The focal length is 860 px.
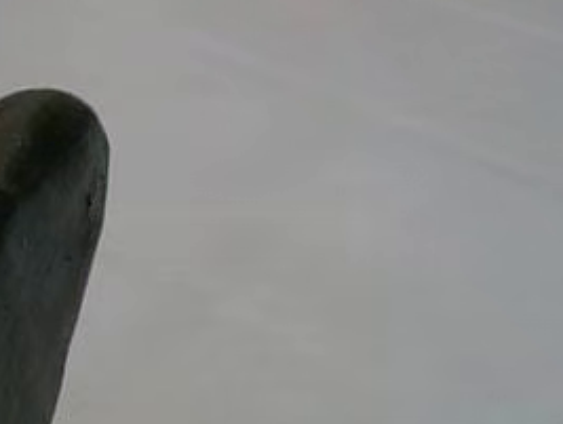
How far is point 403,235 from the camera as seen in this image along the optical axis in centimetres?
25.7

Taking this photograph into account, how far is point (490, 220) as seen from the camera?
263mm

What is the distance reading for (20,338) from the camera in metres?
0.076

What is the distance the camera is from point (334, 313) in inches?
9.10

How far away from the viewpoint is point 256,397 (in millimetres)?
208

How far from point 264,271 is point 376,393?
2.09 inches

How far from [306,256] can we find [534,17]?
0.648ft

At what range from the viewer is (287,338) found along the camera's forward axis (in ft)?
0.736

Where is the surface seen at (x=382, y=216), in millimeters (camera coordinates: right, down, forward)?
(31, 1, 265)

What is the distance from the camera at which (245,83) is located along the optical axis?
1.097 feet

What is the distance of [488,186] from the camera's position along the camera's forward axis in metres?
0.277

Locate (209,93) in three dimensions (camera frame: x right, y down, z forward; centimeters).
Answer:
(-2.7, -4.5, 32.7)

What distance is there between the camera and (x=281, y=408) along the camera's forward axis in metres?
0.205

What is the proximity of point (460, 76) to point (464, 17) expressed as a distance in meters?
0.056

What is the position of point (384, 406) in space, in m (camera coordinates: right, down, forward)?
(0.024, 0.045, 0.206)
